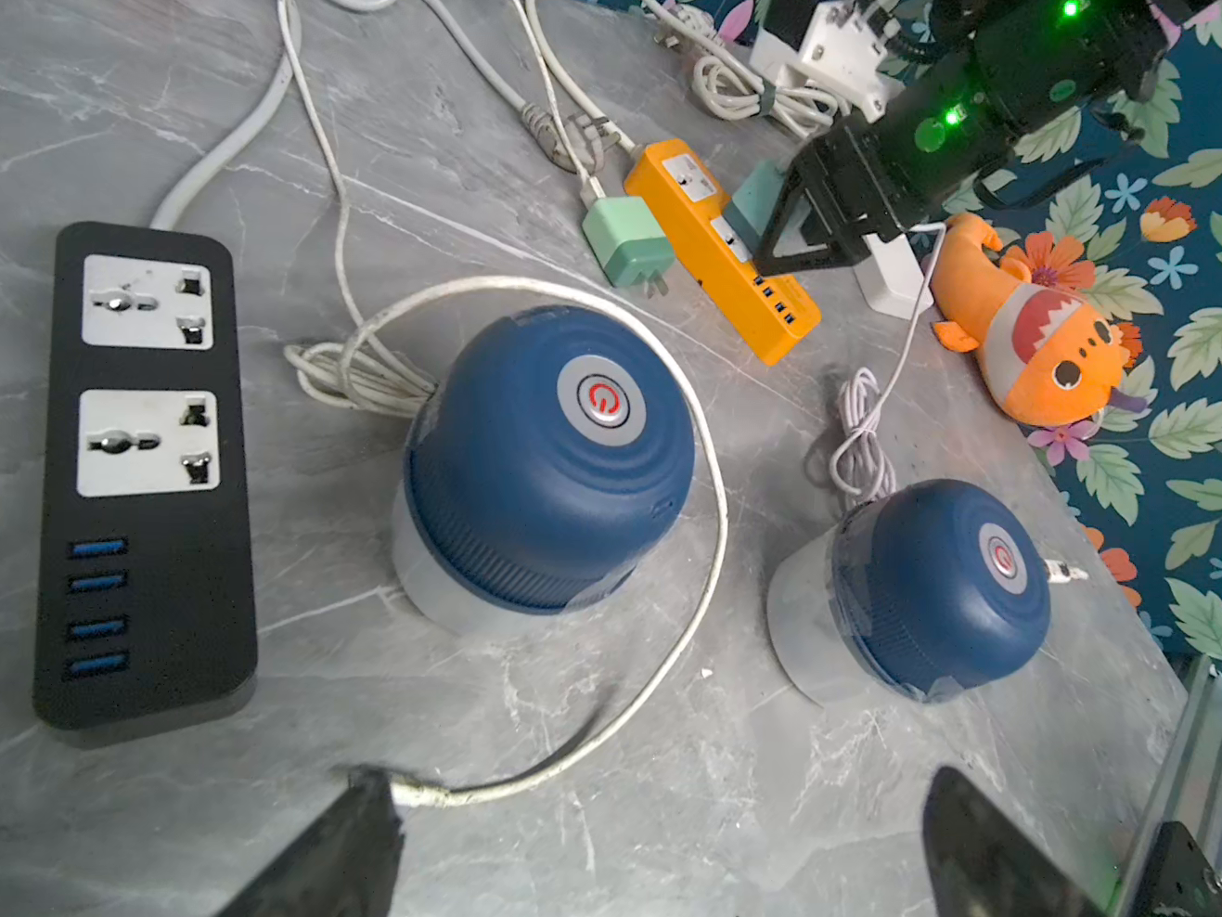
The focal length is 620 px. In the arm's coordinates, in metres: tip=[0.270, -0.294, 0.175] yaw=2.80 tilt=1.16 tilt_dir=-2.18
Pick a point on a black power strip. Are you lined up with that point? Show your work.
Black power strip: pixel (145, 476)
Going straight down, the gripper lands at: (426, 866)
Error right in the picture ≈ -0.110 m
Error up in the picture ≈ 0.089 m
Picture right, in the arm's axes = (cos(yaw), sin(yaw)) = (cos(2.80), sin(2.80)) = (-0.942, 0.335)
Picture up, in the arm's axes = (-sin(yaw), cos(yaw)) = (-0.335, -0.942)
Move = error right × picture right + error up × picture up = -0.110 × (-0.942, 0.335) + 0.089 × (-0.335, -0.942) = (0.074, -0.121) m
New position = tip + move = (0.270, -0.294) + (0.074, -0.121) = (0.344, -0.415) m
Length of the move = √(0.074² + (-0.121)²) = 0.142 m
Lined up (within 0.02 m)? 0.142 ≥ 0.02, so no
